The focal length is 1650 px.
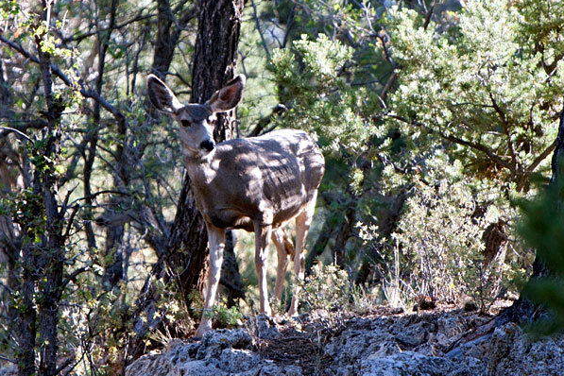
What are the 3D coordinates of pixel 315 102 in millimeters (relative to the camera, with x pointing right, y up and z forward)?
(471, 1218, 23520)

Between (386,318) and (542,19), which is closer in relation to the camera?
(386,318)

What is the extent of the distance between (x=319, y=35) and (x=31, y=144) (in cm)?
958

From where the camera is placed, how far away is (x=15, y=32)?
49.0ft

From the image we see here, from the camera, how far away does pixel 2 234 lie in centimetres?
3018

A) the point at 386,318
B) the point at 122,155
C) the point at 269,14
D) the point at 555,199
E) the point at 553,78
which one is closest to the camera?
the point at 555,199

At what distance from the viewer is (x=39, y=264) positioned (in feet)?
47.5

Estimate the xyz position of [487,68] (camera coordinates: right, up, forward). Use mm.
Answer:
(2343, 1360, 18798)

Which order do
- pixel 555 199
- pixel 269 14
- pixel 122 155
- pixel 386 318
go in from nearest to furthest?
pixel 555 199
pixel 386 318
pixel 122 155
pixel 269 14

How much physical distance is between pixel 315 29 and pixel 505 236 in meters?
14.1

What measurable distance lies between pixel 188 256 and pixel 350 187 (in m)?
8.90

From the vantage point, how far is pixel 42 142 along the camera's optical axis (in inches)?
550

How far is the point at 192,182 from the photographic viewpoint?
16.5 meters

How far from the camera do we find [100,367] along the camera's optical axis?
15.3 metres

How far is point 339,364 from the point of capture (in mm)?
13027

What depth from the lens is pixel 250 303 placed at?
20.1 metres

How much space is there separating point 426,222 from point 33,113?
440 inches

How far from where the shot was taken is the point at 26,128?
26.9 metres

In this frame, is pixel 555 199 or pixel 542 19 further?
pixel 542 19

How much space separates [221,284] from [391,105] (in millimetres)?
7227

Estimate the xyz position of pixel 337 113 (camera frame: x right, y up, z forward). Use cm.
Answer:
(75, 100, 2224)

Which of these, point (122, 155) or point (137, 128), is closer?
point (137, 128)

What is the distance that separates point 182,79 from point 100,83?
2.43 m
